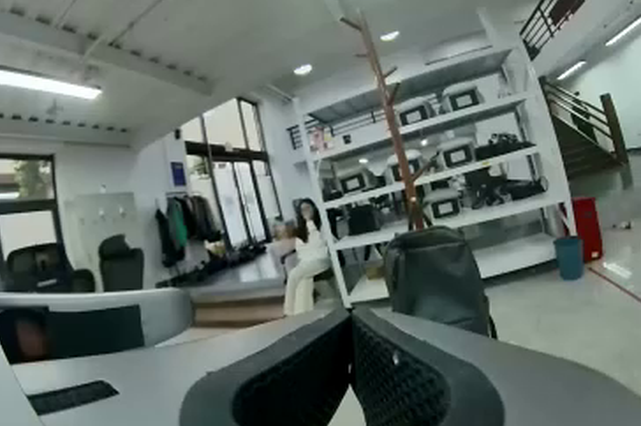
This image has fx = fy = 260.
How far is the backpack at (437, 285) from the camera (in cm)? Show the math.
Physical span ≈ 27.1 cm
Edge pixels: (390, 297), (480, 276)
Span in pixels = sqrt((480 - 390)^2 + (297 - 276)^2) = 92 px
Depth = focal length * physical span / span in pixels = 260 * 27.1 / 92 = 76.6 cm
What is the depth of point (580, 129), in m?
4.338
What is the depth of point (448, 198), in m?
2.064
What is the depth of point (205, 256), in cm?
434.8
